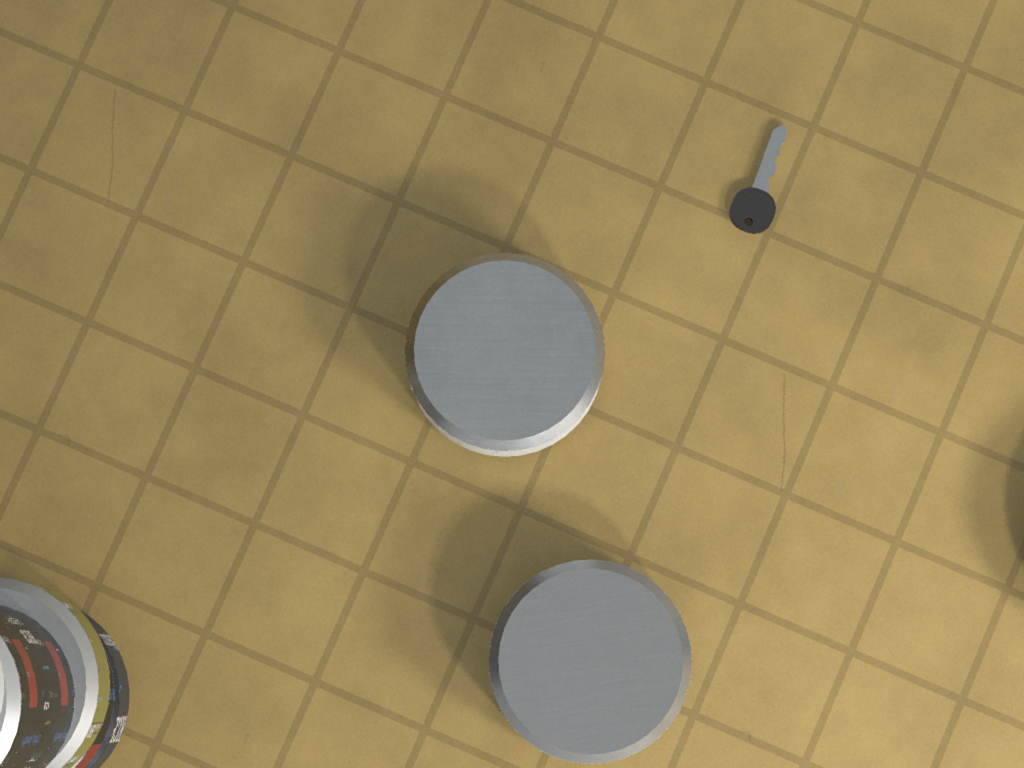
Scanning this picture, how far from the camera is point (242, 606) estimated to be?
104.3 centimetres

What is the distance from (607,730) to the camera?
3.287 feet

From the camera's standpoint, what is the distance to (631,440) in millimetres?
1052

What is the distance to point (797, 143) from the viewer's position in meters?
1.067

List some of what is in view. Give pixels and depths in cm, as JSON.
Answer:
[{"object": "key", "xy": [758, 195], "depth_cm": 106.1}]

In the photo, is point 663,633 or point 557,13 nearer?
point 663,633

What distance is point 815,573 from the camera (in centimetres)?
104.4

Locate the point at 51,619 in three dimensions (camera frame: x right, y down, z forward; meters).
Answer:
(-0.179, 0.092, 0.938)

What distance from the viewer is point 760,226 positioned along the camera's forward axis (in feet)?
3.475

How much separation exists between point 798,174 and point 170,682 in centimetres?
35.3

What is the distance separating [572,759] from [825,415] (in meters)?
0.188

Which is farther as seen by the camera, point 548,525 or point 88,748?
point 548,525

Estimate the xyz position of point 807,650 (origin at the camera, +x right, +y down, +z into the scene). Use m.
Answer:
(0.127, 0.115, 1.040)

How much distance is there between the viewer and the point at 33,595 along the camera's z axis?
94.0 cm

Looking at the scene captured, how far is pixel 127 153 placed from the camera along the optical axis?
1068 mm

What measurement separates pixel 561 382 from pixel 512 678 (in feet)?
0.413

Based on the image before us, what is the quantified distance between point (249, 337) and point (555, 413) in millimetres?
143
